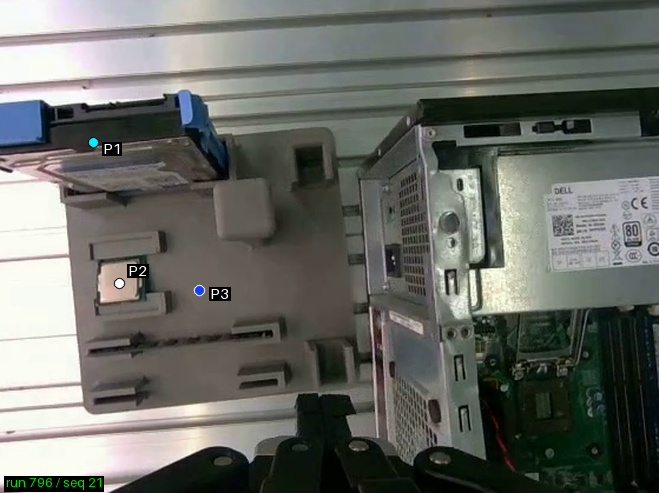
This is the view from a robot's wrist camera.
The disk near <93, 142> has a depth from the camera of 22 cm.
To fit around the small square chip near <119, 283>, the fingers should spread 3 cm.
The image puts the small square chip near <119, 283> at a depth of 36 cm.
